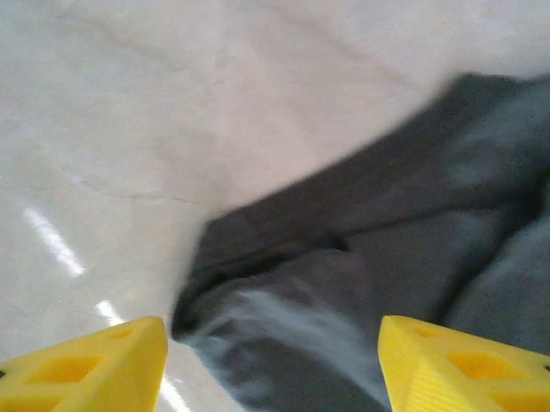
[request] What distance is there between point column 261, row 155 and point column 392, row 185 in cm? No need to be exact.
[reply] Around 8 cm
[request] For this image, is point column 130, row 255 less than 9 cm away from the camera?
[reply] Nope
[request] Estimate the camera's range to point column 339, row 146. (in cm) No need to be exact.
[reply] Around 18 cm
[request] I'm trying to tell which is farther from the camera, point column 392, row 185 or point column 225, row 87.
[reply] Point column 392, row 185
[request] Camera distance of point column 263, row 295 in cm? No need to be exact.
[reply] Around 17 cm
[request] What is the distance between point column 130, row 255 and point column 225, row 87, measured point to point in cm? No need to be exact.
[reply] Around 9 cm
